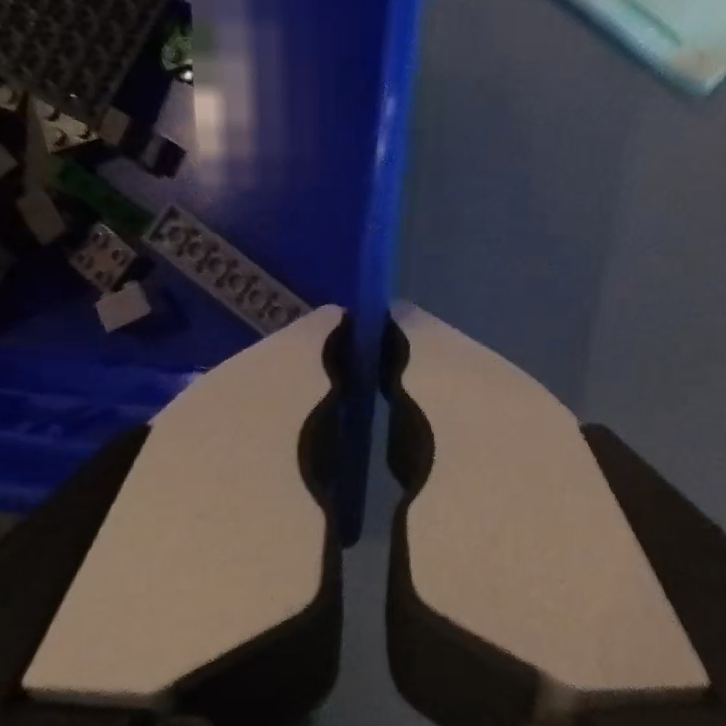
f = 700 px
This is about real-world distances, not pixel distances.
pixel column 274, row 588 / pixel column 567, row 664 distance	3 cm
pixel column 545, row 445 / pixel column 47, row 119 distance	19 cm
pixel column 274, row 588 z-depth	7 cm
